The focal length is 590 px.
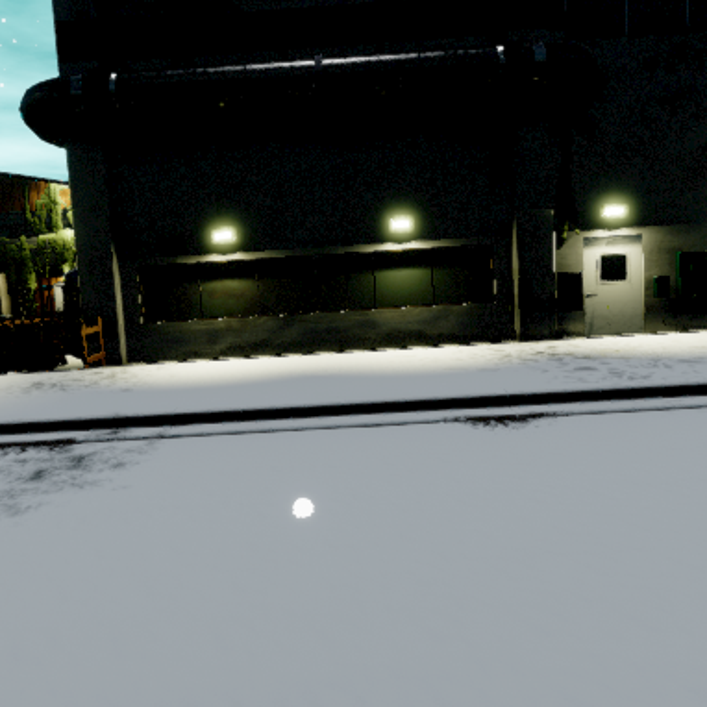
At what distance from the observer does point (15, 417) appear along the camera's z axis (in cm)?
894

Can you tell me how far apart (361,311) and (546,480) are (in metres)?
9.40

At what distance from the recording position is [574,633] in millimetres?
3686

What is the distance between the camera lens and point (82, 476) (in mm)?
6983

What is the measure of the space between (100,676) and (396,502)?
2977 millimetres

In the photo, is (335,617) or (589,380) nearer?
(335,617)

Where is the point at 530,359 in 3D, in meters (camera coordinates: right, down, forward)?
(3.42, 0.09, 11.75)

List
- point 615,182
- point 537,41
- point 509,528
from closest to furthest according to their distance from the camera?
point 509,528, point 537,41, point 615,182

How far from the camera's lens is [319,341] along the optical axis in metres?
15.2

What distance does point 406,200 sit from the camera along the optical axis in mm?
14730

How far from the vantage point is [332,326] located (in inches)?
596

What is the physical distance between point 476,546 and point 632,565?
3.58 feet

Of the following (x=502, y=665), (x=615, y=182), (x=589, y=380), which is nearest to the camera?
(x=502, y=665)

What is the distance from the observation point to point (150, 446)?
26.4 feet

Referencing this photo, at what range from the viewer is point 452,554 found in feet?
15.5

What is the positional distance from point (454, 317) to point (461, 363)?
11.9ft

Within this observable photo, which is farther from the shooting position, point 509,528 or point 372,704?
point 509,528

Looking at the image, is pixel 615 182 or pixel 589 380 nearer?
pixel 589 380

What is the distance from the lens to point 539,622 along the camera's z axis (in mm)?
3813

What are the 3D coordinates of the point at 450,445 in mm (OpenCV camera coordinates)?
(1184, 1112, 7486)

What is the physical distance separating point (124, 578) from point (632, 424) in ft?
21.1

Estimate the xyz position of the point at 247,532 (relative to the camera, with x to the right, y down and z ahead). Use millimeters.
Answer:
(-949, 1556, 5285)

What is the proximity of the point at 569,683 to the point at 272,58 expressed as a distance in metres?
14.5
